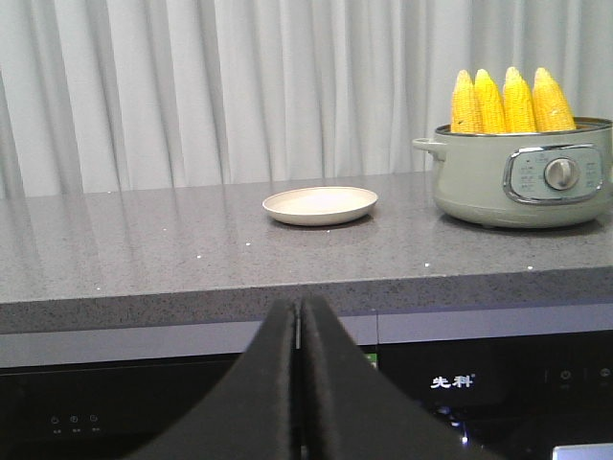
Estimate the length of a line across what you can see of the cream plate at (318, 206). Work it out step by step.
Actual size ~ 18.3 cm
Opposite edges: (263, 206), (373, 206)
Size in pixels = 373 - 263 = 110 px
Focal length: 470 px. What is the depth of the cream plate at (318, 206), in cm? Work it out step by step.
Distance from the camera = focal length * actual size / size in pixels = 470 * 18.3 / 110 = 78.2 cm
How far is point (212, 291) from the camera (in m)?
0.528
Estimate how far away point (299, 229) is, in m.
0.729
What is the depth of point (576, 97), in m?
1.066
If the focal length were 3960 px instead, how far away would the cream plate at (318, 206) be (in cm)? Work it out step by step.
Distance from the camera = focal length * actual size / size in pixels = 3960 * 18.3 / 110 = 658.8 cm
